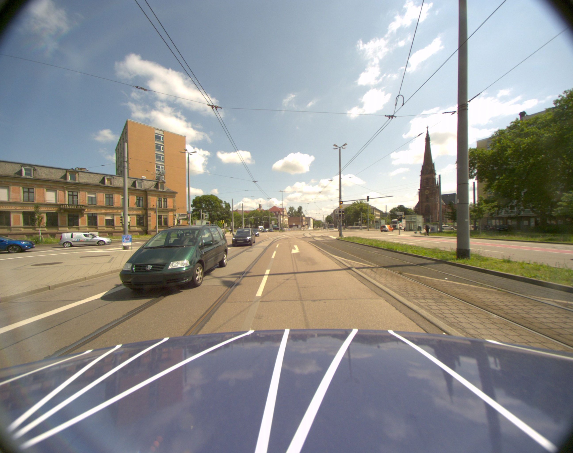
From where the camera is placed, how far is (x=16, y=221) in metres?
34.1

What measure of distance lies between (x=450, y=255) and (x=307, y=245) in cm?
1094

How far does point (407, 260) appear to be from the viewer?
9.86 m

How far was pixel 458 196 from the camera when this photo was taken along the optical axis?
7986 mm

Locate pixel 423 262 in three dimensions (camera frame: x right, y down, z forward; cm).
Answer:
(609, 150, 899)

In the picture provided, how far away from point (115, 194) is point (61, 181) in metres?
7.81

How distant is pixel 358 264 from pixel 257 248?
9.60m

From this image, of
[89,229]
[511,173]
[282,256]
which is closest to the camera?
[282,256]

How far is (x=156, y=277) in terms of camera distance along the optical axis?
15.9 ft

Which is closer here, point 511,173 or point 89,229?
point 511,173

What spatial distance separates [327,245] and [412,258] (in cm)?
902

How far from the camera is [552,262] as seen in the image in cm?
885

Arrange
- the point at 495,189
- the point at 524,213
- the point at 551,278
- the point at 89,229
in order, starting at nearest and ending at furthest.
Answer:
the point at 551,278 < the point at 495,189 < the point at 89,229 < the point at 524,213

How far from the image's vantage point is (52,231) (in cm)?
3683

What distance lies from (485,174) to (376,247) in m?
40.6

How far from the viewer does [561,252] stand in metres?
12.1

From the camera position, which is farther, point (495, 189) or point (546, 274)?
point (495, 189)

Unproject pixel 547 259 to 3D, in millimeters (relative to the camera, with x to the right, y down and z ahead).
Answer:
(12711, 1482, 9840)

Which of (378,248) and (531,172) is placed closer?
(378,248)

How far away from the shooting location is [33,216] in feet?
117

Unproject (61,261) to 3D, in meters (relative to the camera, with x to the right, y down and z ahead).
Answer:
(-12.21, 1.77, 10.85)

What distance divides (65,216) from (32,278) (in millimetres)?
45405

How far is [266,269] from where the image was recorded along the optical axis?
8.27 metres
